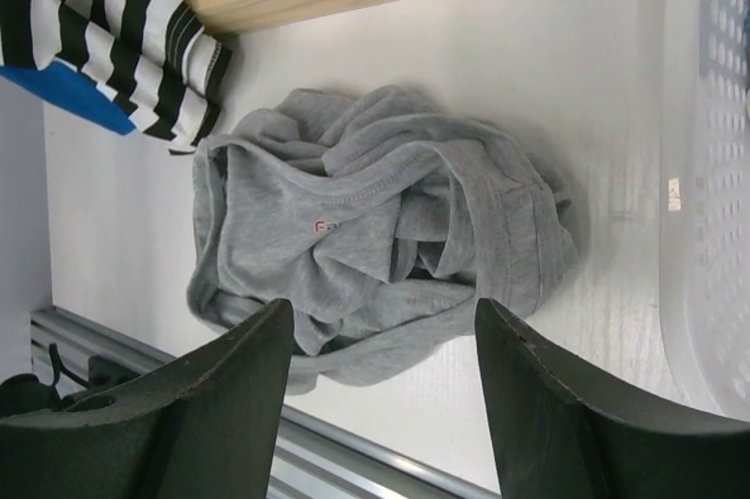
Question: If the white perforated plastic basket near (731, 217) were pushed to the right in the image, would it end up nearer the photo's centre?
Answer: no

Question: If the robot shifts sideways to the camera's left, does it go toward or away from the white perforated plastic basket near (731, 217)?
Answer: away from

